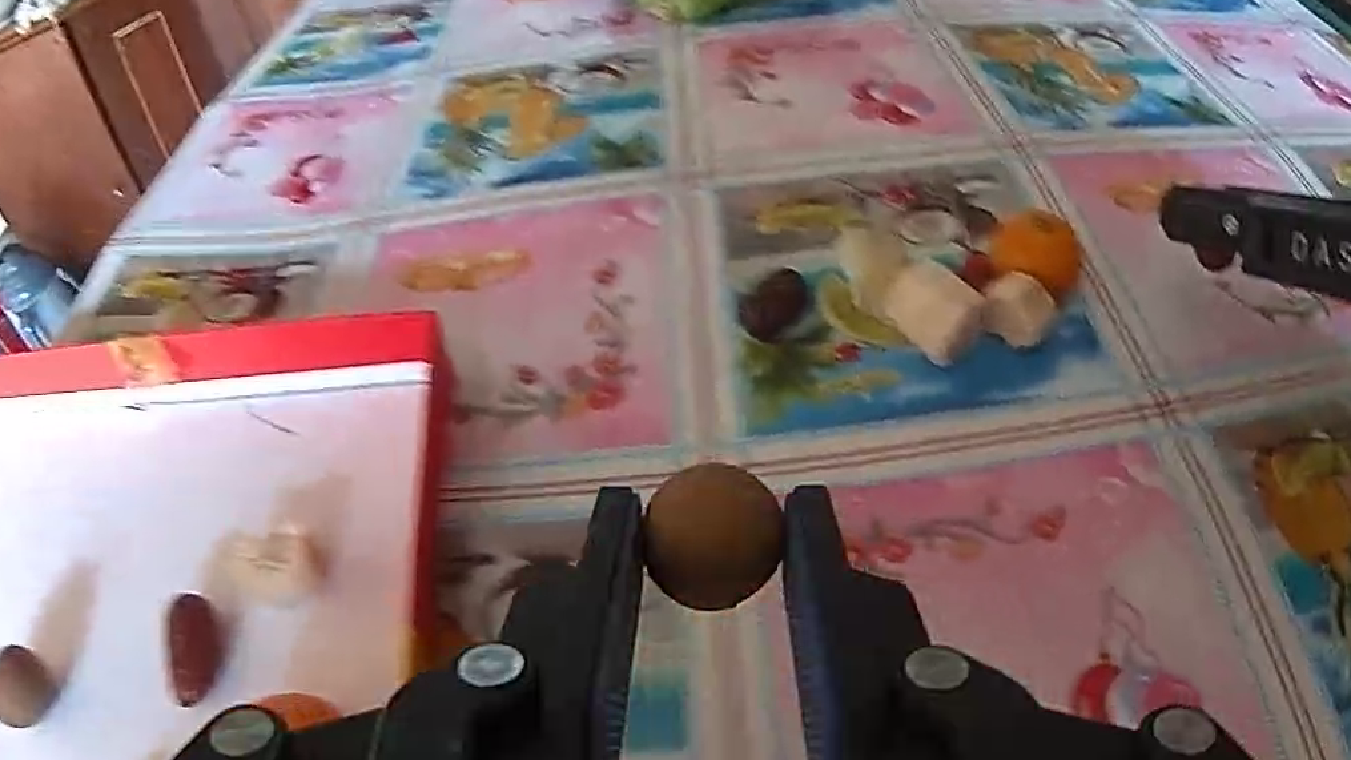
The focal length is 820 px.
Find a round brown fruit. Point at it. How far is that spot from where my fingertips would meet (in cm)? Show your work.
Where the fingertips would meet: pixel (704, 523), depth ≈ 13.1 cm
Round brown fruit: pixel (711, 527), depth ≈ 10.7 cm
Ahead = object depth − fingertip depth = 10.7 − 13.1 = -2.4 cm
Right of the fingertips ≈ 0.1 cm
Down from the fingertips ≈ -0.6 cm
Total distance = √(ahead² + right² + down²) = √((-2.4)² + 0.1² + (-0.6)²) = 2.5 cm
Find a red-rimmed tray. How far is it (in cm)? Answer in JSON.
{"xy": [37, 503], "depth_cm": 21.4}
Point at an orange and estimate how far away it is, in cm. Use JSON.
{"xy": [1036, 245], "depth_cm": 25.2}
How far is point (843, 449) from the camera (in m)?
0.231
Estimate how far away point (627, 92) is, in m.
0.399
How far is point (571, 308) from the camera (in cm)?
28.6
